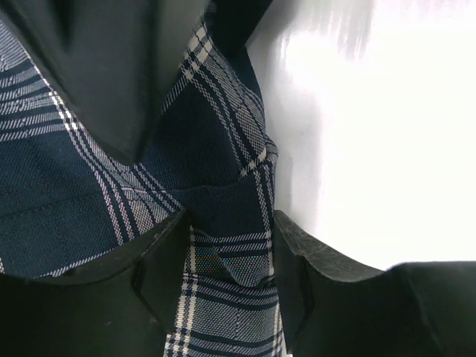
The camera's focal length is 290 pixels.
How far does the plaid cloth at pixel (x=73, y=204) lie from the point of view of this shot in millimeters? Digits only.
151
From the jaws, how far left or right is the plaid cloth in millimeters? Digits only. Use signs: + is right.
-79
